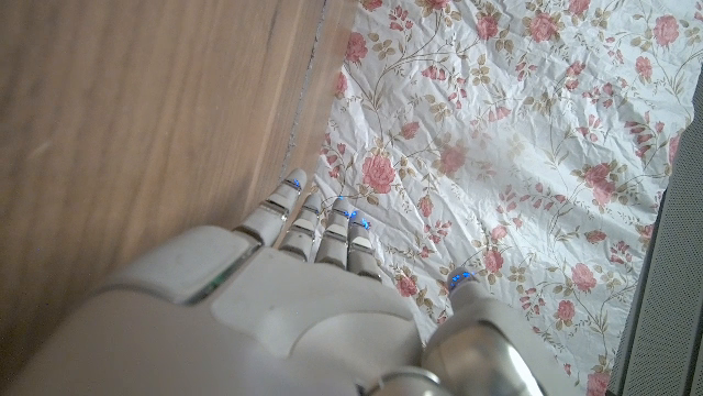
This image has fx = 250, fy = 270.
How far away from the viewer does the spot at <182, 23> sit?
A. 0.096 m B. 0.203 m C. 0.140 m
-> A. 0.096 m
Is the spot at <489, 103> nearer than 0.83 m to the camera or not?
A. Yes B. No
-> A. Yes
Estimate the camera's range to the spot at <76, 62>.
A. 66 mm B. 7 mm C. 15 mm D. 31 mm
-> A. 66 mm
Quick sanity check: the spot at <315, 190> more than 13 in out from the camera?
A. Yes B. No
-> A. Yes
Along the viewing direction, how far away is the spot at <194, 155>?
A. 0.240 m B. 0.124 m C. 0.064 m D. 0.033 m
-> B. 0.124 m
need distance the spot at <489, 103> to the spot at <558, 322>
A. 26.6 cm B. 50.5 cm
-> B. 50.5 cm
